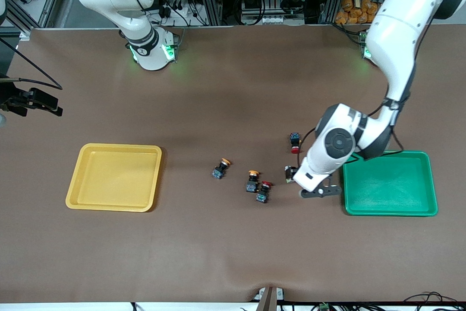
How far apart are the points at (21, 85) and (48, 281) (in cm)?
86.7
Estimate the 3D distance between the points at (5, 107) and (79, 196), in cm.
53.6
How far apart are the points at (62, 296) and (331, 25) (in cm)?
154.6
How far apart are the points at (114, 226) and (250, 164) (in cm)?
55.5
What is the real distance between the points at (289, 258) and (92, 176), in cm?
82.1
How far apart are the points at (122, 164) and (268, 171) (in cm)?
58.4
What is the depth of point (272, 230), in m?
1.029
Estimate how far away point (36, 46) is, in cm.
134.2
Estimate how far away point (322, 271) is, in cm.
97.9
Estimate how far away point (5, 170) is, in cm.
112.2
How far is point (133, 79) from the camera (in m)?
1.267
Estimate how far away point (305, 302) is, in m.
0.942
